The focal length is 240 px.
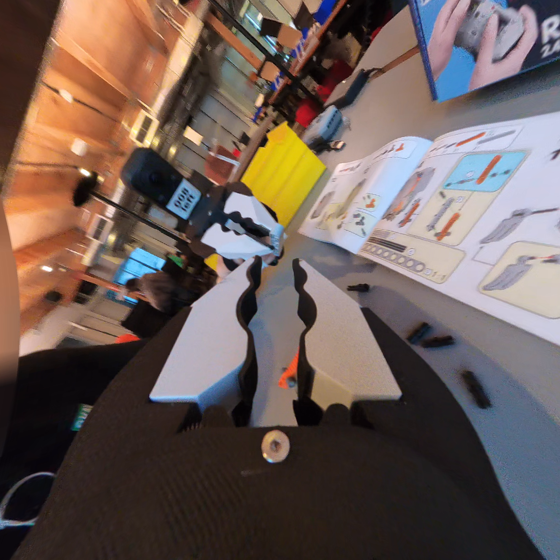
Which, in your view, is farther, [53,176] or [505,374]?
[53,176]

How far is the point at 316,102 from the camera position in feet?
8.784

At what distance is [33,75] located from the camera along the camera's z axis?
7.357 ft

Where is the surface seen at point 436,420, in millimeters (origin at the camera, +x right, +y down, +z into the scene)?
(38, 34, 58)

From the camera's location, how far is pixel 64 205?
4584mm

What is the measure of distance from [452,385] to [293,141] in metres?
0.400

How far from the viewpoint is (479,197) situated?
155 mm

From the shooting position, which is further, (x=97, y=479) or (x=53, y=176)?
(x=53, y=176)

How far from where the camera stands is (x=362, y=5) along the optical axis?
183.9 centimetres

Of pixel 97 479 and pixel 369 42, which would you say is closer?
pixel 97 479

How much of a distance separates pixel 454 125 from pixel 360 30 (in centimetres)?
310.6

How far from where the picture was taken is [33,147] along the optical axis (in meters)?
3.480

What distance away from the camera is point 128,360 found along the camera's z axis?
0.379m

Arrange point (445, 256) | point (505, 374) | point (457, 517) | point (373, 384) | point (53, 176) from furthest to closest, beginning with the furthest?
point (53, 176) → point (445, 256) → point (505, 374) → point (373, 384) → point (457, 517)

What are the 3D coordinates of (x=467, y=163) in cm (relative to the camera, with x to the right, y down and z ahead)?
(13.4, -8.3, 17.1)

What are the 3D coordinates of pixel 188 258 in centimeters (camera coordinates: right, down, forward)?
(-163.9, -39.7, 426.4)

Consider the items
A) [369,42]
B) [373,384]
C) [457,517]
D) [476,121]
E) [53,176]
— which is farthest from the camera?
[53,176]

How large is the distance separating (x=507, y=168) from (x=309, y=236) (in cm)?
22.2

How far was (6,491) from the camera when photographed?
214mm

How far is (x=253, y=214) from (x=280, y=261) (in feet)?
0.662

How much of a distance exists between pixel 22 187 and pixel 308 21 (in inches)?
193.54

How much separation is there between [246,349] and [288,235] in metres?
0.370

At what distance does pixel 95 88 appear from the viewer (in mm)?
4058
